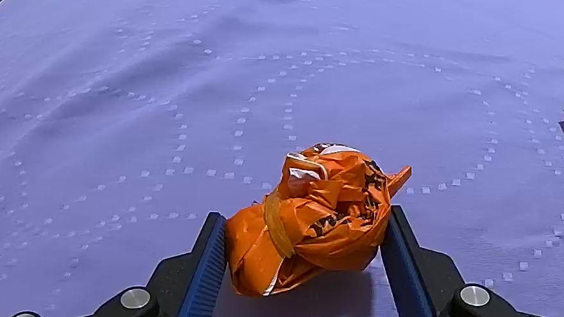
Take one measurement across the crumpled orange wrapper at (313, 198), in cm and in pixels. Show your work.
Real size ≈ 3.5 cm
Opposite edges: (300, 152), (334, 271)
Apparent size = √((334 − 300)² + (271 − 152)²) = 124 px
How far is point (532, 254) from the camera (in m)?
0.129
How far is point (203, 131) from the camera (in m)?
0.178
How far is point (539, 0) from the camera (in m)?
0.267
